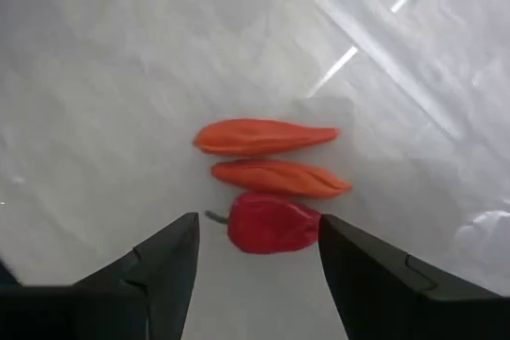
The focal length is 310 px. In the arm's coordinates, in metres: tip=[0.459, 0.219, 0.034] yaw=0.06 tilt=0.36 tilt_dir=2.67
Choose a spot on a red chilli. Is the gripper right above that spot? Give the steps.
Red chilli: at (274, 223)
Where the gripper would land: (268, 213)
Gap right in the image ≈ 0.003 m
Gap up in the image ≈ -0.004 m
Image right, in the arm's axes = (cos(yaw), sin(yaw)) = (cos(0.06), sin(0.06)) = (0.998, 0.060)
Image up, in the arm's axes = (-sin(yaw), cos(yaw)) = (-0.060, 0.998)
Move = gap right * image right + gap up * image up = 0.003 * (0.998, 0.060) + (-0.004) * (-0.060, 0.998) = (0.003, -0.004) m
Goal = tip + move = (0.459, 0.219) + (0.003, -0.004) = (0.462, 0.215) m
Distance to move = sqrt(0.003^2 + (-0.004)^2) = 0.005 m
Lined up (within 0.02 m)? 0.005 < 0.02, so yes
